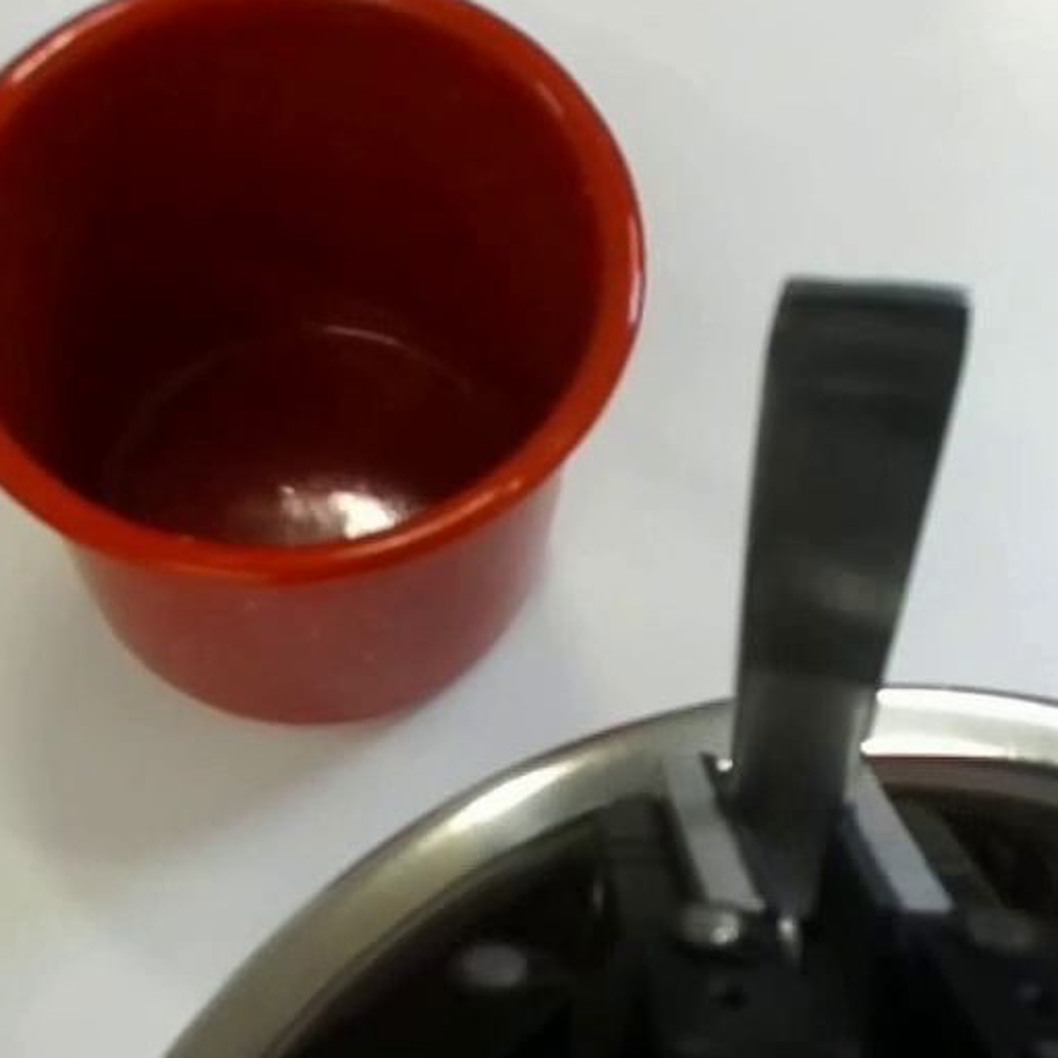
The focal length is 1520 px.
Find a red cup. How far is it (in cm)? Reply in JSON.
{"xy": [279, 229], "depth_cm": 24.7}
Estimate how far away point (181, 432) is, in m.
0.273
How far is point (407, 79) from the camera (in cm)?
21.2
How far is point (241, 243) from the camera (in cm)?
24.9
